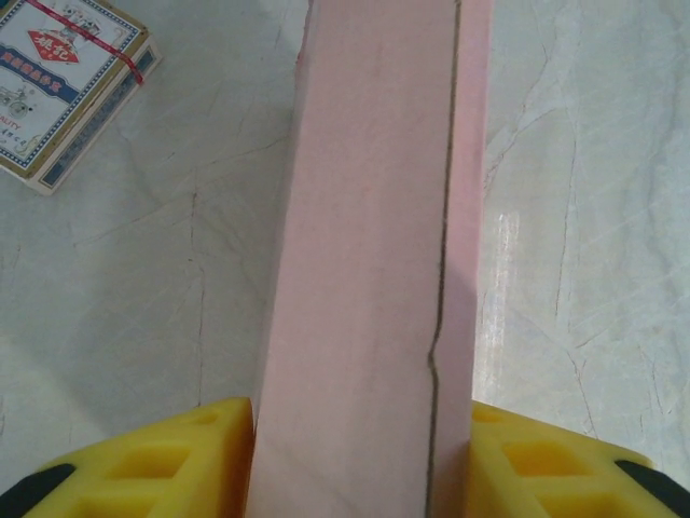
<question>How far back from the lens is the paper box seen at <367, 248>?</question>
<answer>6.5 centimetres</answer>
<question>Does the camera see the pale stone-look tabletop seen at <593, 216> at a greater distance than the small printed card pack seen at <65, 92>? (yes/no)</question>
<answer>yes</answer>
<question>What's the distance to pixel <209, 210> from the camera position?</question>
<answer>20.0 centimetres</answer>
<question>In this image, is pixel <663, 275> over 50 centimetres away from the camera? (yes/no)</question>
<answer>no</answer>
